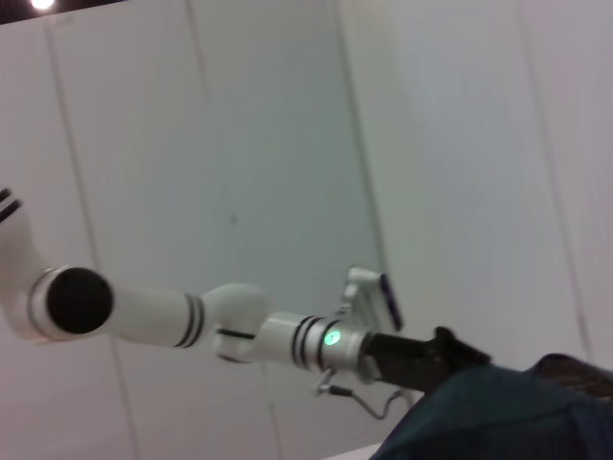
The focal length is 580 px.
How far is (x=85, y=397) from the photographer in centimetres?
146.7

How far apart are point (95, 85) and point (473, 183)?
1014 millimetres

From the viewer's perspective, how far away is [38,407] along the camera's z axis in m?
1.464

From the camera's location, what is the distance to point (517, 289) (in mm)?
832

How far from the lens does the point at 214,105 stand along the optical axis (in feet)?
4.800

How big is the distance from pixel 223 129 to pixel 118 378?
67.8 cm

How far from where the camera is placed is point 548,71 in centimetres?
68.5

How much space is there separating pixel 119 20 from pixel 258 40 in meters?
0.349

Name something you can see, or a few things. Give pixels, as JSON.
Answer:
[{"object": "bag", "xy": [498, 417]}]

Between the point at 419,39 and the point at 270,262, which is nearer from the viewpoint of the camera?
the point at 419,39

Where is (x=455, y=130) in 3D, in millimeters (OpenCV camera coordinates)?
(226, -161, 922)

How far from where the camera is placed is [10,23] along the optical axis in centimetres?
145.3

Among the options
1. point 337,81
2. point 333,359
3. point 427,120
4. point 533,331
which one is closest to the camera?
point 333,359

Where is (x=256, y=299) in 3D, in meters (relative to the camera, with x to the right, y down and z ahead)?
(-0.064, 0.075, 0.649)

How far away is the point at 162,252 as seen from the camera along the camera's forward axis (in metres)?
1.469

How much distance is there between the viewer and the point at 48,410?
1.465 metres

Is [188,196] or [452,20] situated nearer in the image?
[452,20]

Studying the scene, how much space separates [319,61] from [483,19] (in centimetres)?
71.2
